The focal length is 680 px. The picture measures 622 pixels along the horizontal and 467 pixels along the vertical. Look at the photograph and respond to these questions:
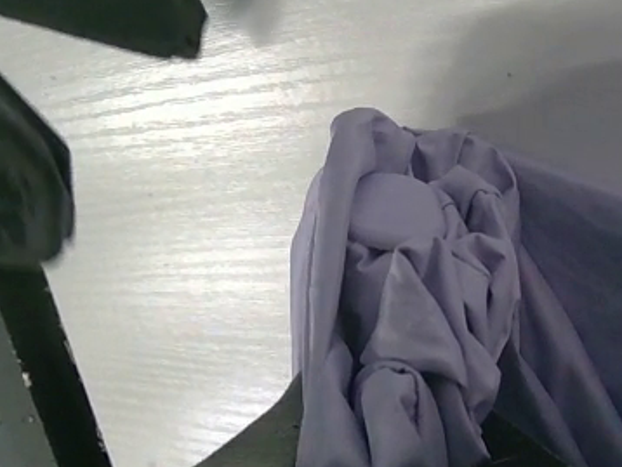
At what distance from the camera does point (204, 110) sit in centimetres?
19.5

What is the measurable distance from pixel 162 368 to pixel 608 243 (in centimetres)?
17.0

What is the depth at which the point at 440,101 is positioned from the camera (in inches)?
5.95

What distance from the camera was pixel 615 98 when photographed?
12.7 cm

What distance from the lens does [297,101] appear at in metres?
0.175

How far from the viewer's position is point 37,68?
23.4cm

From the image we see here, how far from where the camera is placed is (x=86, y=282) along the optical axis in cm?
25.7

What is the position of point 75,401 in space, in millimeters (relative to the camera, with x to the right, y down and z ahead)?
(-97, 70, 290)

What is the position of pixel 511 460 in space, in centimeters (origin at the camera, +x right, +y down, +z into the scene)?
(2.5, 2.9, 8.2)

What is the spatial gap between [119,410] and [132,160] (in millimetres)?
107

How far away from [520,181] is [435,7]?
4.2 cm

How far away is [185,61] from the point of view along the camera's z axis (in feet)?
0.632

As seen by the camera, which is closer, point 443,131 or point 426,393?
point 426,393

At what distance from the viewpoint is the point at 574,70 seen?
0.430ft

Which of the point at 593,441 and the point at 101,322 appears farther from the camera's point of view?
the point at 101,322

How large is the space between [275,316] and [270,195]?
0.122ft

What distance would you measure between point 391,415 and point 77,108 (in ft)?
0.592

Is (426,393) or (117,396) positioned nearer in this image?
(426,393)

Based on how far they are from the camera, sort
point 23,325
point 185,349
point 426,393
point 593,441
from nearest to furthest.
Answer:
point 426,393
point 593,441
point 185,349
point 23,325

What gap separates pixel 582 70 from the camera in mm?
130

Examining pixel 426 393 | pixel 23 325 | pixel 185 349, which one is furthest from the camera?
pixel 23 325

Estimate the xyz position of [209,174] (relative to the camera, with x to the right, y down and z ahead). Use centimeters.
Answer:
(-2.9, -1.7, 20.2)

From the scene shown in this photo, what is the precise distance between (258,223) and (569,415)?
0.337 feet
